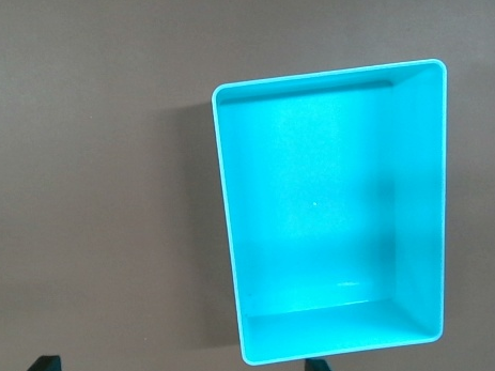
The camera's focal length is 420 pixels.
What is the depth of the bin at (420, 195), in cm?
49.1
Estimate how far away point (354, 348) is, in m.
0.486
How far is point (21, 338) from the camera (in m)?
0.572
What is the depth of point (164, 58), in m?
0.500
